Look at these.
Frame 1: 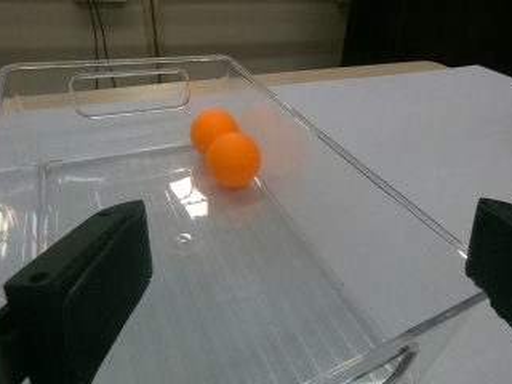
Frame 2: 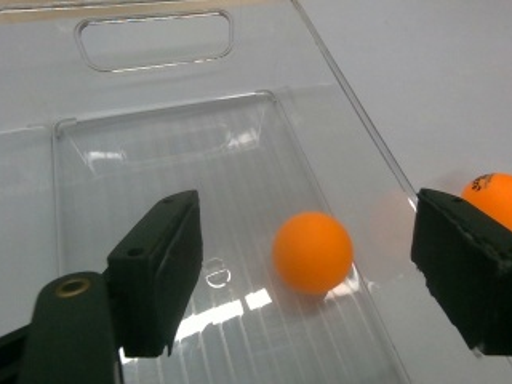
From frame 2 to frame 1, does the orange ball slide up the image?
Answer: yes
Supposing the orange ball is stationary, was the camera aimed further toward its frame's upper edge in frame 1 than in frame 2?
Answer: no
